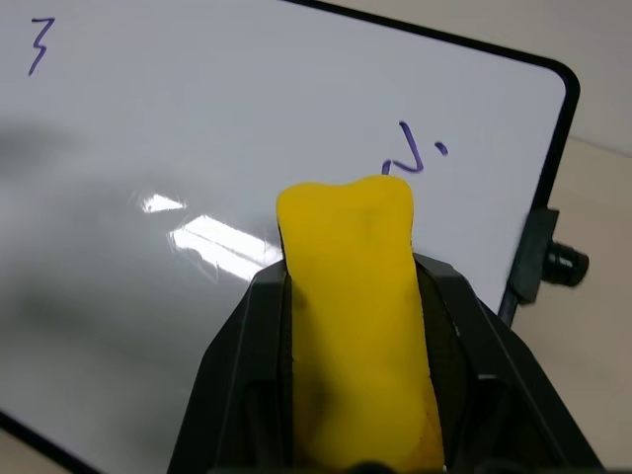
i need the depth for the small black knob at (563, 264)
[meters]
Maybe 0.135 meters.

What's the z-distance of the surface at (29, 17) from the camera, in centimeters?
20.3 centimeters.

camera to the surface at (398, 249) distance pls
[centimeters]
The surface at (398, 249) sits about 9.4 centimeters away.

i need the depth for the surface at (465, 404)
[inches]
2.6 inches from the camera.

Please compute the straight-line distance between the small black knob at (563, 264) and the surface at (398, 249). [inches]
It comes to 3.1 inches.

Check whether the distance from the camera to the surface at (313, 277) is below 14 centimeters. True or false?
True

